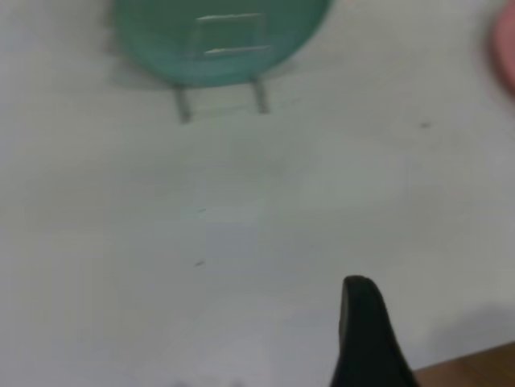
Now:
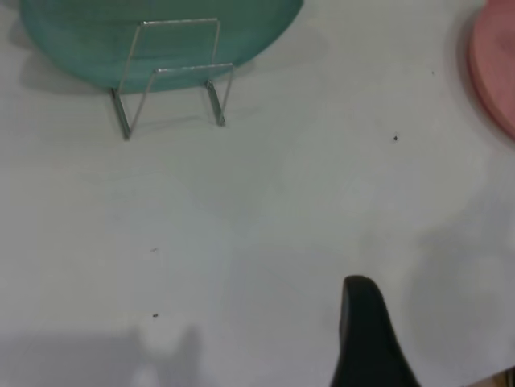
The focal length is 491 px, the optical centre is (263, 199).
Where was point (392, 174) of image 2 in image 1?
[420, 153]
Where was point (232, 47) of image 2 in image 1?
[271, 46]
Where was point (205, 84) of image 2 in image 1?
[252, 80]
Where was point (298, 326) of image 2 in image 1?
[331, 278]
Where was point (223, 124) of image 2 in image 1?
[265, 112]
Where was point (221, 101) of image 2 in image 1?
[265, 93]
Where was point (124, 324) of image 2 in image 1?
[181, 267]
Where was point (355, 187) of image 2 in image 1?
[385, 163]
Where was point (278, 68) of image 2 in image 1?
[315, 67]
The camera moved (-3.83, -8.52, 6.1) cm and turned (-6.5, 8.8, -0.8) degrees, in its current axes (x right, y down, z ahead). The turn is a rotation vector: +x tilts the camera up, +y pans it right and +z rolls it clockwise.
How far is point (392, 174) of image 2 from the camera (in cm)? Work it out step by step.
In image 1: (420, 153)
Lens distortion: small
Without the rotation = (420, 153) rotated by (6.5, -8.8, 0.8) degrees = (343, 100)
Parallax in y = 100 - 174 = -74 px
Pixels from centre = 100 - 199 = -99 px
Depth = (focal length * move down - pixels from centre * move ahead) / parallax = (491 * (-8.52) - (-99) * 6.1) / (-74) = (-4183.32 - (-603.9)) / (-74) = -3579.42 / (-74) = 48.4 cm
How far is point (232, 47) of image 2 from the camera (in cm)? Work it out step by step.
In image 1: (271, 46)
Lens distortion: small
Without the rotation = (271, 46) rotated by (6.5, -8.8, 0.8) degrees = (196, -20)
Parallax in y = -20 - 47 = -67 px
Pixels from centre = -20 - 199 = -219 px
Depth = (focal length * move down - pixels from centre * move ahead) / parallax = (491 * (-8.52) - (-219) * 6.1) / (-67) = (-4183.32 - (-1335.9)) / (-67) = -2847.42 / (-67) = 42.5 cm
